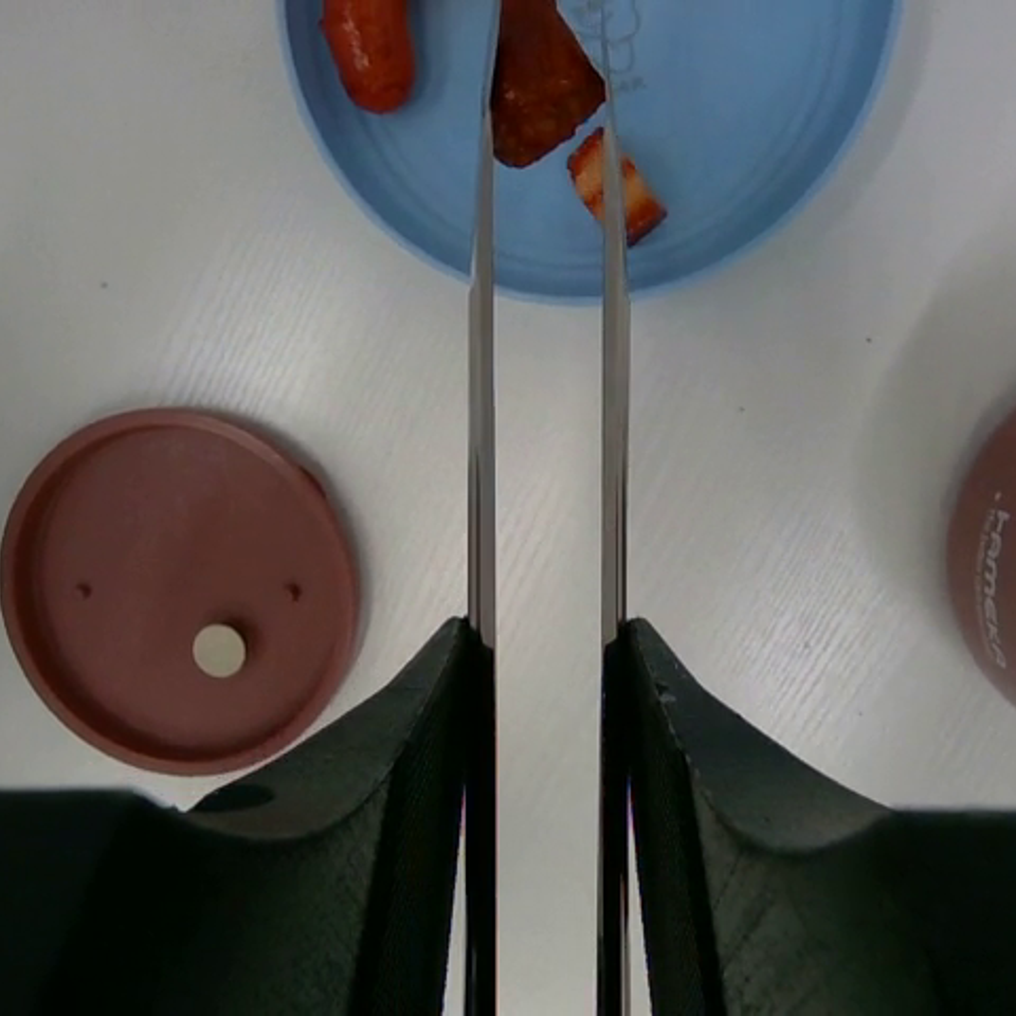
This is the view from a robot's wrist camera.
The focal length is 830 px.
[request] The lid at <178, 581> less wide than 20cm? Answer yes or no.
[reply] yes
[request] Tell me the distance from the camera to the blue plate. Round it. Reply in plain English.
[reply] Roughly 28cm from the viewpoint.
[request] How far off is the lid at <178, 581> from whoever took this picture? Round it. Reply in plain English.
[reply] Its depth is about 33cm.
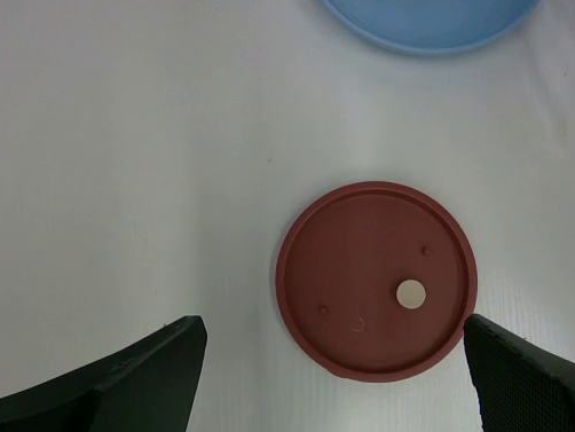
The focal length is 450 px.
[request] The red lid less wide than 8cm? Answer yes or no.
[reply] no
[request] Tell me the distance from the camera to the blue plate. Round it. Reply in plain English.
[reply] Roughly 35cm from the viewpoint.
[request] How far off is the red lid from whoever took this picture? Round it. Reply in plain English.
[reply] Its depth is about 33cm.
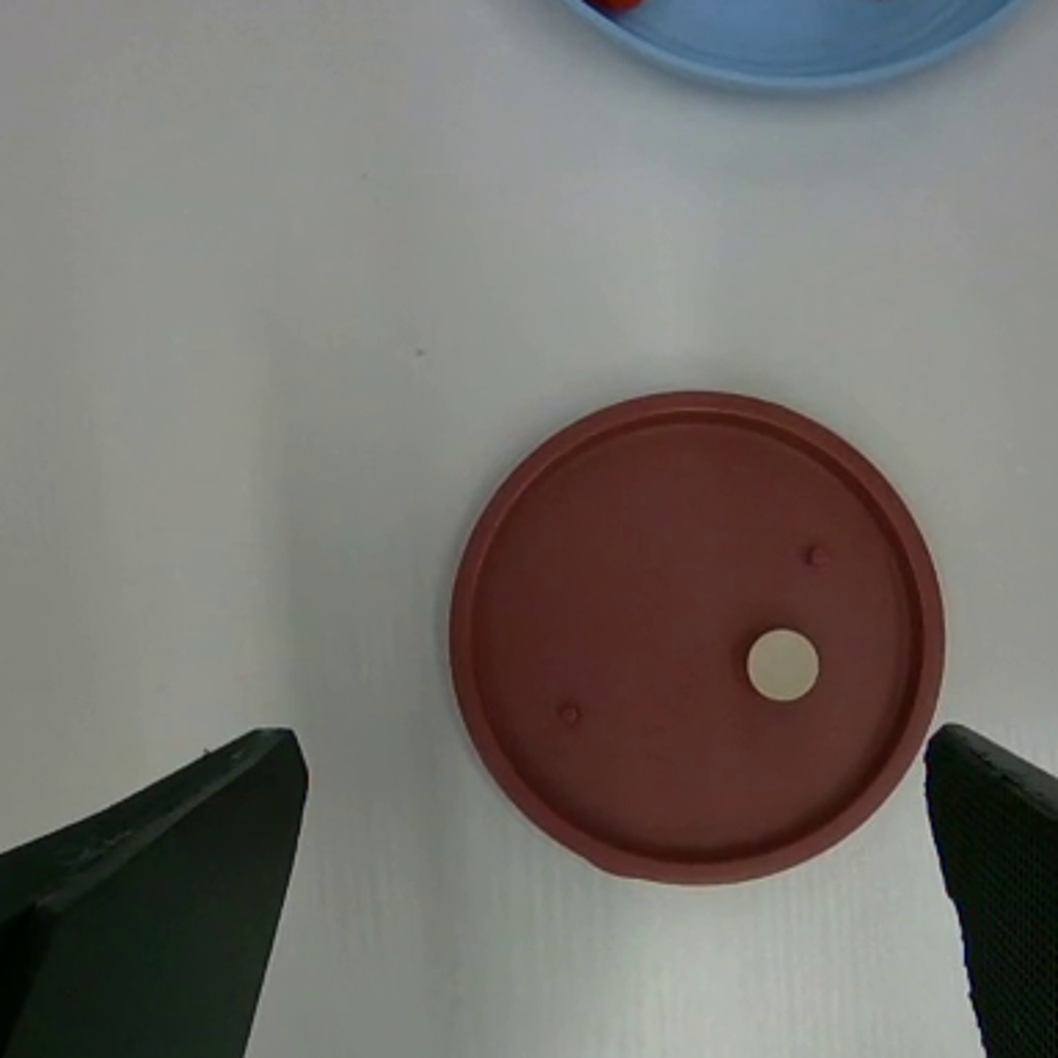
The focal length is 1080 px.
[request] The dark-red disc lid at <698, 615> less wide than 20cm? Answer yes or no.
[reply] yes
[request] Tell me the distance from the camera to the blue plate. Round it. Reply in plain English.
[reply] Roughly 34cm from the viewpoint.
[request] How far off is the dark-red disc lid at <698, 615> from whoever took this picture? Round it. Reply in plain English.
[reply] Its depth is about 32cm.
